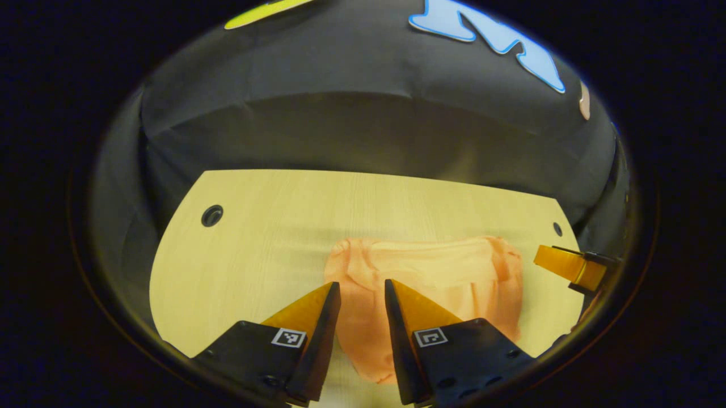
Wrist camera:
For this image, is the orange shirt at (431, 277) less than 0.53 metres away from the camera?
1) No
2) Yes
2)
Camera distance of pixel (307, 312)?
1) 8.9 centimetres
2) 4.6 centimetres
1)
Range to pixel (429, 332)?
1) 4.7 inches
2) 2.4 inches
2)
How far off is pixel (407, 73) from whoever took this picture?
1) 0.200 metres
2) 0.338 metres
1)
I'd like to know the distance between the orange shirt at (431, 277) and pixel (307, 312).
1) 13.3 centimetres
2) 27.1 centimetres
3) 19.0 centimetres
3)
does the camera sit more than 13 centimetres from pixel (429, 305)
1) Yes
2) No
2)
